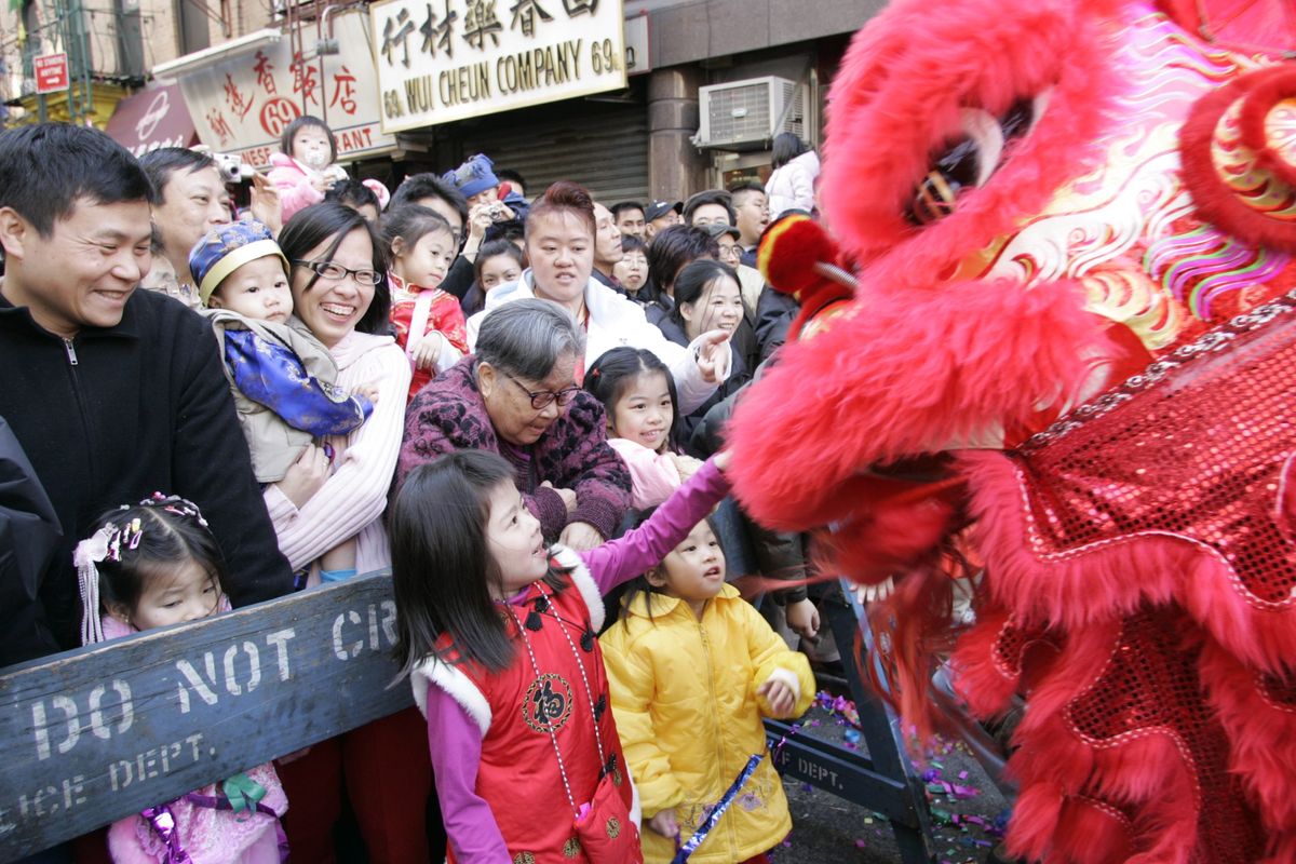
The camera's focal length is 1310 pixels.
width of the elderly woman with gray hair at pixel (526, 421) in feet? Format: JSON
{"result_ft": 1.2}
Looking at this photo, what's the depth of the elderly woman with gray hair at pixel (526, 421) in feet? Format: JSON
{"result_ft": 6.8}
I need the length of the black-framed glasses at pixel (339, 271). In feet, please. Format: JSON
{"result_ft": 0.5}
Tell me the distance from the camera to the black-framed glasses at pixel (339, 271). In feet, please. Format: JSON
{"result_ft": 7.1}
